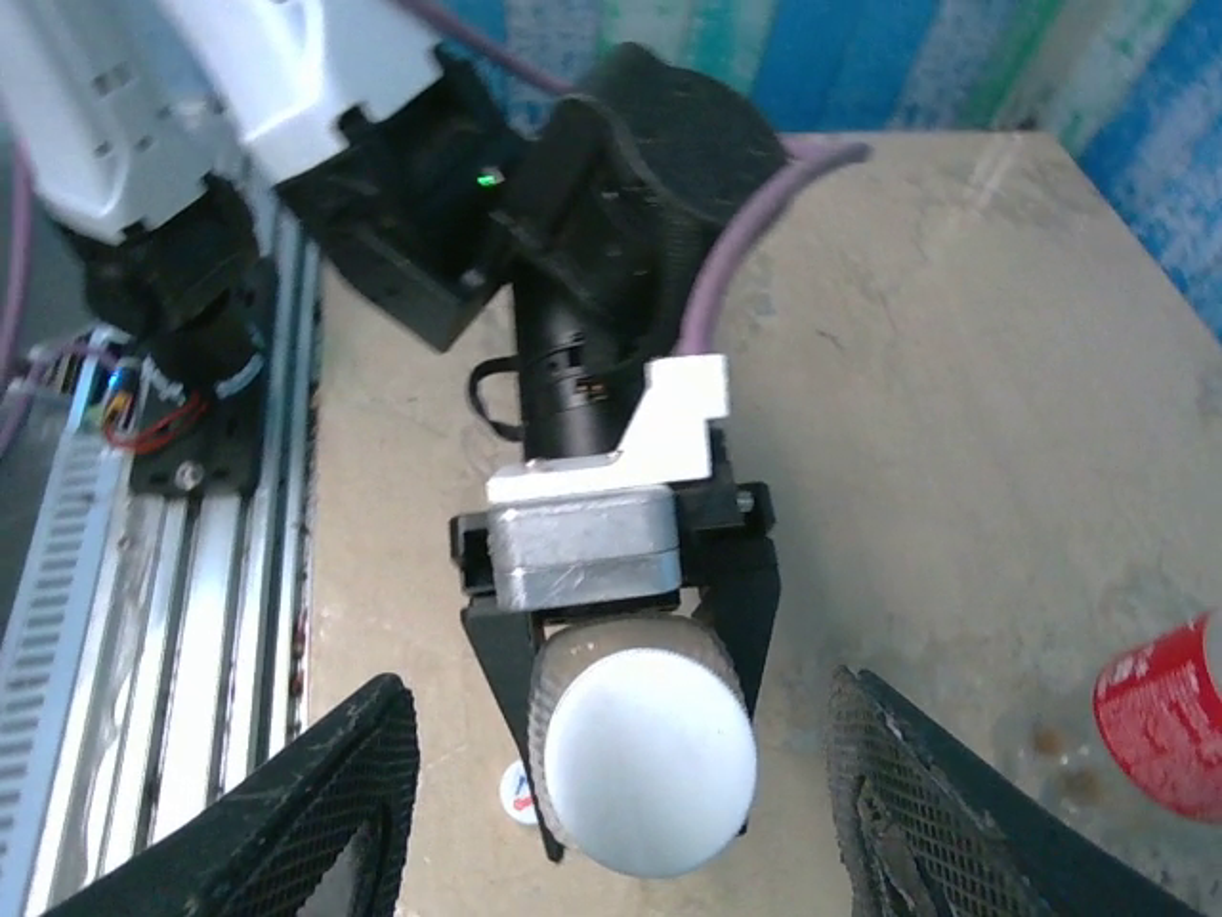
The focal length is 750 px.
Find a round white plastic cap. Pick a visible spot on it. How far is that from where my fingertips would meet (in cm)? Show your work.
Where the fingertips would meet: pixel (622, 709), depth ≈ 9.6 cm
Round white plastic cap: pixel (652, 744), depth ≈ 13.4 cm
Forward = object depth - fingertip depth = 13.4 - 9.6 = 3.8 cm
Right of the fingertips ≈ 0.6 cm
Down from the fingertips ≈ 1.9 cm
Distance = √(forward² + right² + down²) = √(3.8² + 0.6² + 1.9²) = 4.3 cm
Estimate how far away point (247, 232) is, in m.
0.41
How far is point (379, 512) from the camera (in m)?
0.45
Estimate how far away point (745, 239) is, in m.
0.18
